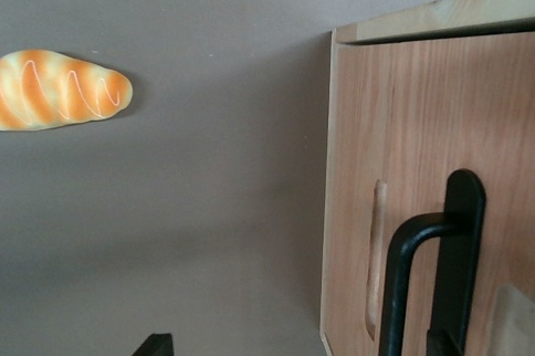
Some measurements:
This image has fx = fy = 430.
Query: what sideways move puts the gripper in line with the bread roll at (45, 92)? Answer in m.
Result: 0.210 metres left
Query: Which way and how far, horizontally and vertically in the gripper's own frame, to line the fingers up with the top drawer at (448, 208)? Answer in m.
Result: 0.068 metres right, 0.033 metres up
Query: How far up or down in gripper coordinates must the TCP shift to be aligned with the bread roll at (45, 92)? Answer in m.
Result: 0.092 metres up
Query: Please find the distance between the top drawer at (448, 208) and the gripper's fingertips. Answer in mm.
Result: about 86 millimetres
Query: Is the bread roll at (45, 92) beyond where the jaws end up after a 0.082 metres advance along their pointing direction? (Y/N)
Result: Y
